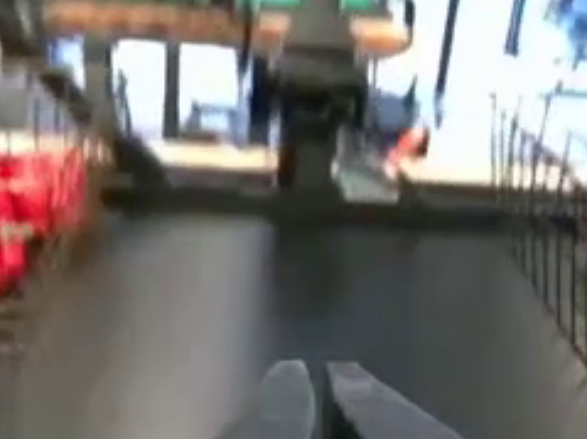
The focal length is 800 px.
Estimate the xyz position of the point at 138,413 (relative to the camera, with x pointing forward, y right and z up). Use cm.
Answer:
(44.3, -8.8, -11.0)

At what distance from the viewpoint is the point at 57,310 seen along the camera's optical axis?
543 mm

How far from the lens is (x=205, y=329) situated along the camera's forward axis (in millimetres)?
533

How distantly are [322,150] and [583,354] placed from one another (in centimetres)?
29.1

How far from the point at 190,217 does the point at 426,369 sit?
28.6cm

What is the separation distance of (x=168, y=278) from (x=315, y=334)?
0.129 metres

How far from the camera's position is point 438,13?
3371mm

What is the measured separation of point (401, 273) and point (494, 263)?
8.3 cm

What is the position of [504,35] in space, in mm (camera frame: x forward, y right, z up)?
(3514, 894, 778)

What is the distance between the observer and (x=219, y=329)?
0.534 metres

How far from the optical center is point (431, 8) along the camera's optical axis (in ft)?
11.051

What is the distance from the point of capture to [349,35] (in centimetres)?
68.7

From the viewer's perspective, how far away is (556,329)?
0.566 metres

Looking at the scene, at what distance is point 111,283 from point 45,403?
0.149 m

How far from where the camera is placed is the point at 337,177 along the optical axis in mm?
743

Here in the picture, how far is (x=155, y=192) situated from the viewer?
2.445 feet

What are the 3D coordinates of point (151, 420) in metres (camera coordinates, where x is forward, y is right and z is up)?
(0.439, -0.081, -0.113)

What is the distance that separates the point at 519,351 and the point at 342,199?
24.7cm
